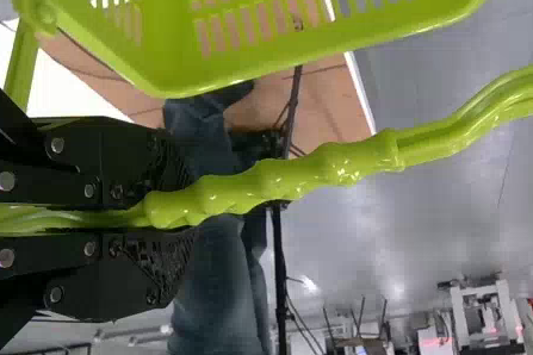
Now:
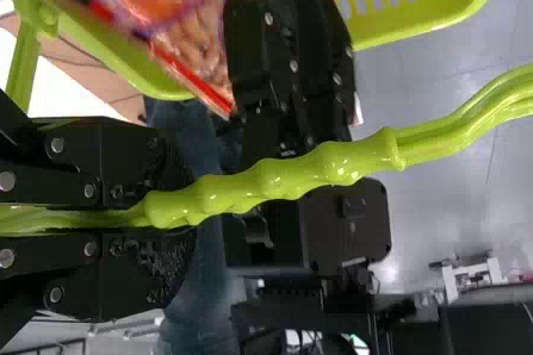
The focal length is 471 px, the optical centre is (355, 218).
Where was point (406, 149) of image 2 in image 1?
moved
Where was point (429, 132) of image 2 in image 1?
moved
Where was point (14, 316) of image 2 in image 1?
on the gripper
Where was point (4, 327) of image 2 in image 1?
on the gripper
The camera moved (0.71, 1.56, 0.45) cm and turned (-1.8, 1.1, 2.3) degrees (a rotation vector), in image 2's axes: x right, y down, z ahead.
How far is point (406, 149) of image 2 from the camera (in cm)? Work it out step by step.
Same point in image 1: it moved, so can't triangulate
Estimated depth ≈ 14.0 cm
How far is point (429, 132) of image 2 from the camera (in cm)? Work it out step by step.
Same point in image 1: it moved, so can't triangulate
Estimated depth ≈ 14.0 cm
